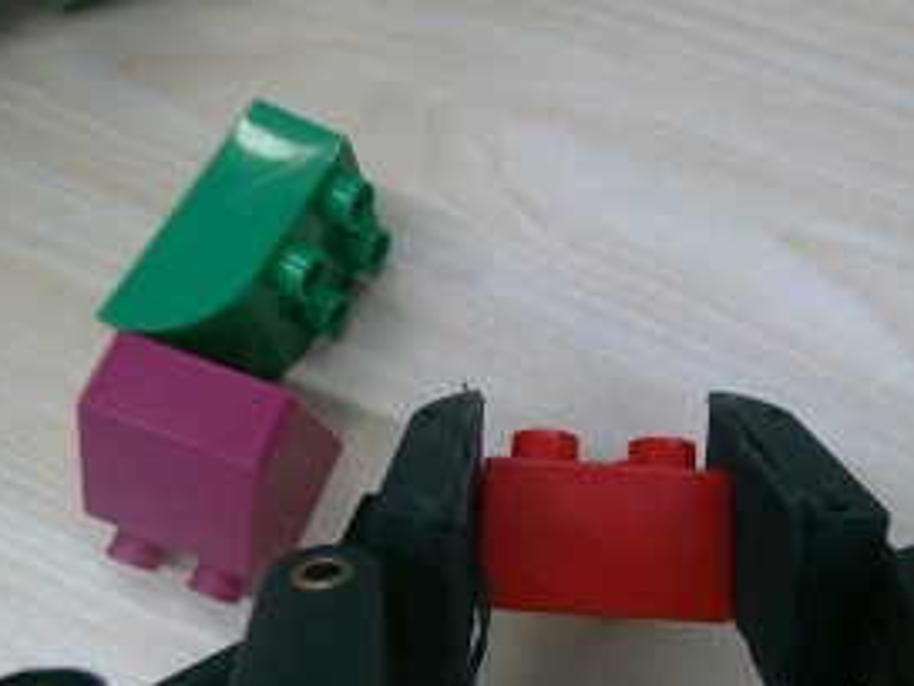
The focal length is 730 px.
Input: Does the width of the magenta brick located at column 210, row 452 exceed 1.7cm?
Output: yes
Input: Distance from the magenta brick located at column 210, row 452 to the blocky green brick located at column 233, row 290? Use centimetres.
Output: 2.7cm
